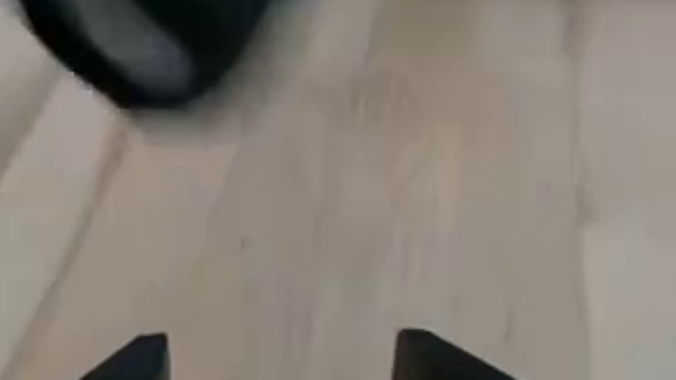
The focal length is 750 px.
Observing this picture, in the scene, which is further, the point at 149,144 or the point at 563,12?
the point at 563,12

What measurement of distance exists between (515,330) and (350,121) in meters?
0.12

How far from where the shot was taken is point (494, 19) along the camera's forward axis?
41.3 centimetres

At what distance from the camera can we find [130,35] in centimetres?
13.6

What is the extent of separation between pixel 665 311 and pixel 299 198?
0.14 metres

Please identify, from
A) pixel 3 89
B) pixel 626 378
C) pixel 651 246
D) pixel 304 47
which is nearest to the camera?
pixel 626 378

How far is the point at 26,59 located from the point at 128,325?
176 mm

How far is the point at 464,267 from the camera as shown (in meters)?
0.29

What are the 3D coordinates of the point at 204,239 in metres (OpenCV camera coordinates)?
(-0.052, 0.019, 0.288)

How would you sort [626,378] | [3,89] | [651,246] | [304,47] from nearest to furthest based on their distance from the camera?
1. [626,378]
2. [651,246]
3. [3,89]
4. [304,47]

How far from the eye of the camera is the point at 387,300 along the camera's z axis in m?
0.28

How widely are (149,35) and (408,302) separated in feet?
0.55

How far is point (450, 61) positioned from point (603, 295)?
145mm

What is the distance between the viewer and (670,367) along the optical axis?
269mm

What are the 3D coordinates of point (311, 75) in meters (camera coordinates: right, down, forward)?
(-0.014, -0.055, 0.367)

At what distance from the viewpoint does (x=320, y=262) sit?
28.5cm

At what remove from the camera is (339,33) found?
1.292 ft

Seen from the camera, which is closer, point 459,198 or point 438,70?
point 459,198

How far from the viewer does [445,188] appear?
32.0 centimetres

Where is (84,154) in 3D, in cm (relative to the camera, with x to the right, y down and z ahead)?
(-11.1, -1.6, 31.6)

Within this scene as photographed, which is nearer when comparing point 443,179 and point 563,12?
point 443,179

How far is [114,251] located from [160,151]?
59 millimetres

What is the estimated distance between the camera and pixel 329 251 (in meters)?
0.29
